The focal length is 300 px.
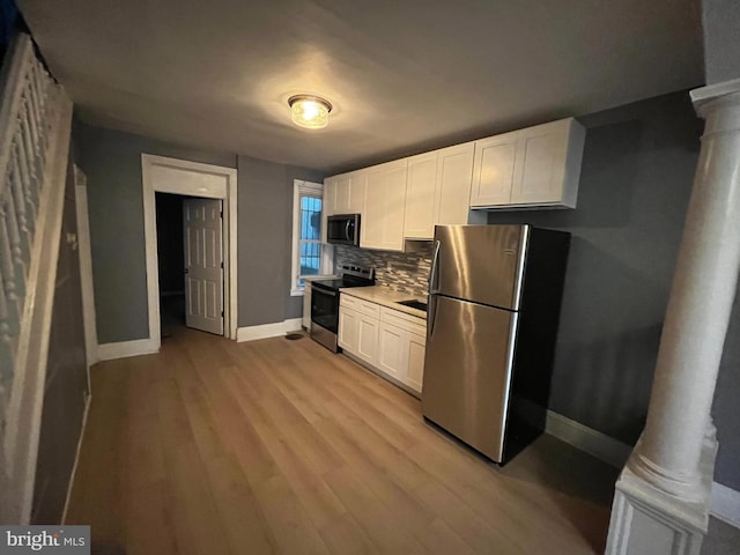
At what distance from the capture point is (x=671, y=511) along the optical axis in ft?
4.15

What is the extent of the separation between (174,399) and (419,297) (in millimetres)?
2614

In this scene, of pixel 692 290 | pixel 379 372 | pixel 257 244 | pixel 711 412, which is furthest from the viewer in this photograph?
pixel 257 244

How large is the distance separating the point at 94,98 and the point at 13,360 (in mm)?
2292

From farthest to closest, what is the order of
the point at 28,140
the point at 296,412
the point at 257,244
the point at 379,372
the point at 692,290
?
the point at 257,244, the point at 379,372, the point at 296,412, the point at 28,140, the point at 692,290

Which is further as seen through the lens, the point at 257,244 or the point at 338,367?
the point at 257,244

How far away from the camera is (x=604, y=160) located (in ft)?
7.13

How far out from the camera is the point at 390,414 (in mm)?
2641

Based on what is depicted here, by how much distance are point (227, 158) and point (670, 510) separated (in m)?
4.76

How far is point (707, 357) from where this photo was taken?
127cm

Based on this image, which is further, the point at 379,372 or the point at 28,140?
the point at 379,372

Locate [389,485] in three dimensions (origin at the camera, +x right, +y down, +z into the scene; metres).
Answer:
(0.12, 1.30, 1.89)

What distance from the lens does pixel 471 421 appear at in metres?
2.21

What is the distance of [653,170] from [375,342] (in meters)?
2.65

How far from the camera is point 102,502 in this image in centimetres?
166

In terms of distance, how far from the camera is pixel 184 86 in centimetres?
210

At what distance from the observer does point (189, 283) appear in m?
4.57

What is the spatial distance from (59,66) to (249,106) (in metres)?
1.13

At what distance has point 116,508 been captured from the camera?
163cm

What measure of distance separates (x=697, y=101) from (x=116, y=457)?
3661mm

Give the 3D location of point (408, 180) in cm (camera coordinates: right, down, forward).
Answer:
(41, -102, 318)

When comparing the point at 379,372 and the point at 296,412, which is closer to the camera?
the point at 296,412

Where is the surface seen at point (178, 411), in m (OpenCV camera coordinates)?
(-1.61, 1.12, 2.54)
